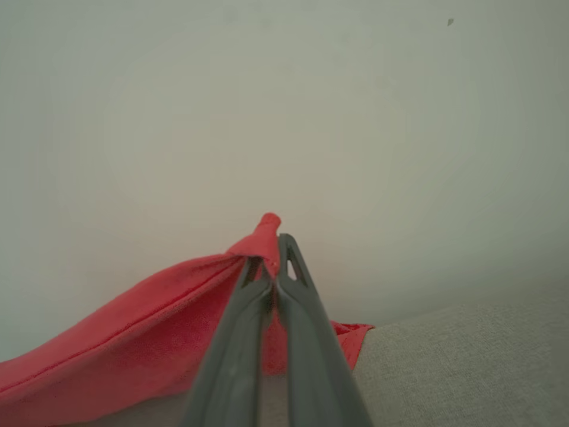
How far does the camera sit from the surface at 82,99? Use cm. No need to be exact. The depth is 31 cm.
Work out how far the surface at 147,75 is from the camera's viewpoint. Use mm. 301 mm, roughly.
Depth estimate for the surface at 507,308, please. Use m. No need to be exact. Estimated at 0.20 m.
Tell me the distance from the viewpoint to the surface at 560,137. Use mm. I'd say 327 mm.
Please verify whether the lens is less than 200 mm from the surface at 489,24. Nope.
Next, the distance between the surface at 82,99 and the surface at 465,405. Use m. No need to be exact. About 0.42 m apart.
